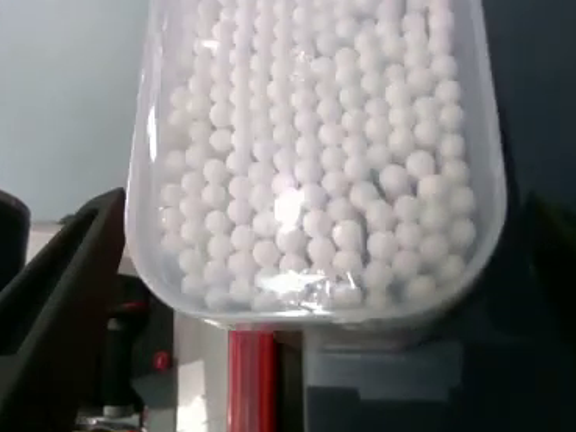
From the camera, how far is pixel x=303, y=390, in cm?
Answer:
approx. 15.4 centimeters
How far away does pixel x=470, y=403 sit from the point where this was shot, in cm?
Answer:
approx. 14.2 centimeters
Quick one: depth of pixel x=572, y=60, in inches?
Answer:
approx. 6.6 inches
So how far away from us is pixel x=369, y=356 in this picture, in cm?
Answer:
approx. 14.9 centimeters
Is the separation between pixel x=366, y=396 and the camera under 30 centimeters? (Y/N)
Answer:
Y
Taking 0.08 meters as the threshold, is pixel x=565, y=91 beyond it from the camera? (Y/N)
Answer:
Y
